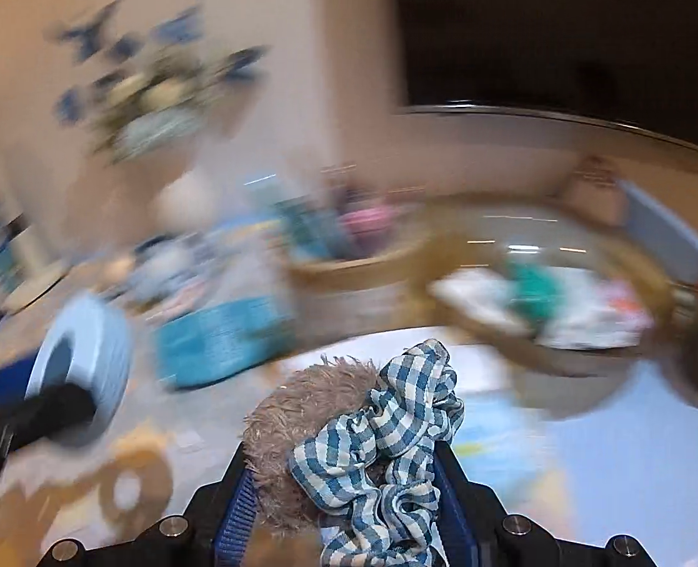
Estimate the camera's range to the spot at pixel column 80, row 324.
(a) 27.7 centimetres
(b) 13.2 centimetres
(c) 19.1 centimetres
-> (b)
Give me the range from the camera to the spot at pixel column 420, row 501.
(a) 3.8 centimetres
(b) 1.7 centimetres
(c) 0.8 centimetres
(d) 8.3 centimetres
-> (d)
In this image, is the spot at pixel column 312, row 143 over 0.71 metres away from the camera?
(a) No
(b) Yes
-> (a)
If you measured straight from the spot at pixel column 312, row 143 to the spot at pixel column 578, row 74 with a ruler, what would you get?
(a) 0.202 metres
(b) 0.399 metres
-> (b)
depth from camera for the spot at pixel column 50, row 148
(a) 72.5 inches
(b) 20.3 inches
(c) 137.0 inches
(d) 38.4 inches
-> (b)
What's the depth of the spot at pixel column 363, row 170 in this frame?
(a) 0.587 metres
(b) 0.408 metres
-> (a)
